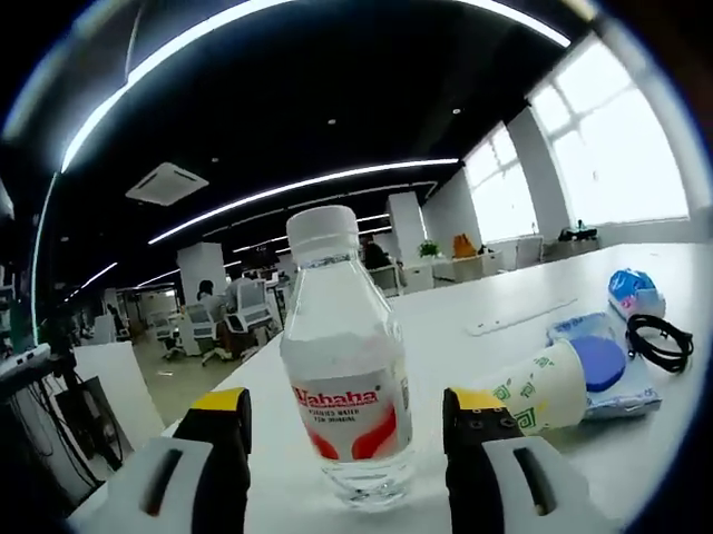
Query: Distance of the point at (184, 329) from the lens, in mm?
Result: 3259 mm or so.
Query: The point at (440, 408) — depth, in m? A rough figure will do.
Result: Around 0.20 m.
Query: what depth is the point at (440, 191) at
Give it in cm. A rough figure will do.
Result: Maybe 539 cm.
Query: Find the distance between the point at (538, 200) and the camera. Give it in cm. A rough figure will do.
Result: Around 230 cm.
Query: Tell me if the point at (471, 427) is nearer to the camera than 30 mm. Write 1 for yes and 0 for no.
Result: 0
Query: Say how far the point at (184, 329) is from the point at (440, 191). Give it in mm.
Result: It's about 6415 mm.
